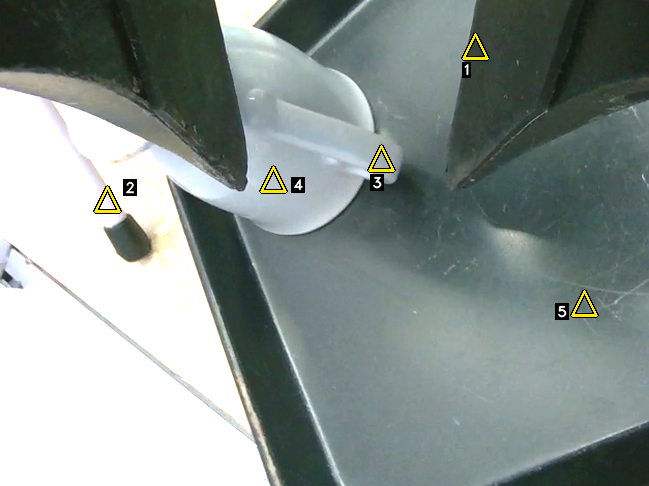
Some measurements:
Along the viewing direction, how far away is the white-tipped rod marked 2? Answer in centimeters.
25.6 cm

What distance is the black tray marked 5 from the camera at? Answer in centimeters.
15.0 cm

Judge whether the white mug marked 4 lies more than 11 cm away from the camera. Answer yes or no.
yes

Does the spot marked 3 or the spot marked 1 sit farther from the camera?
the spot marked 3

